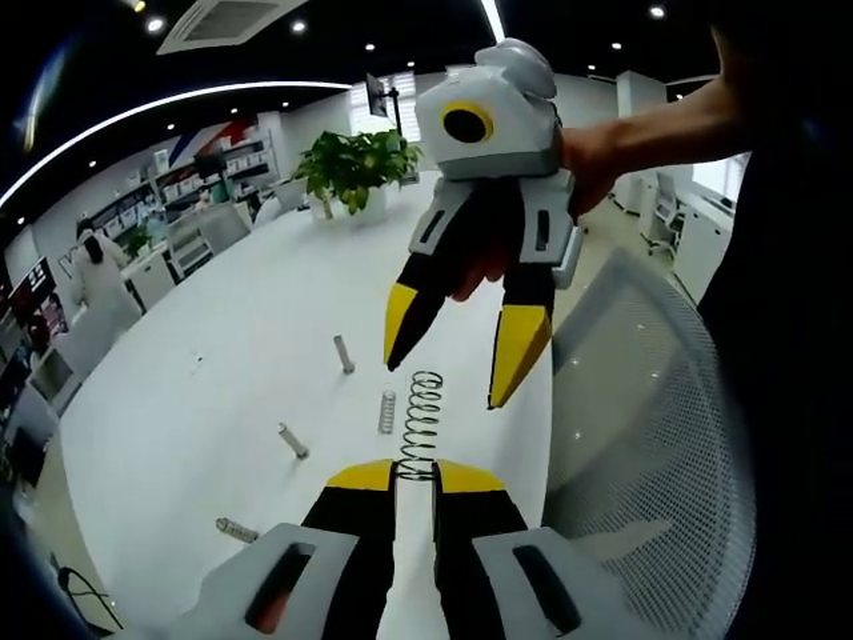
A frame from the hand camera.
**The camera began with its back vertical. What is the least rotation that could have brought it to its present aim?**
37 degrees

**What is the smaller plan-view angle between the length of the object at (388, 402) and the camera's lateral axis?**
90 degrees

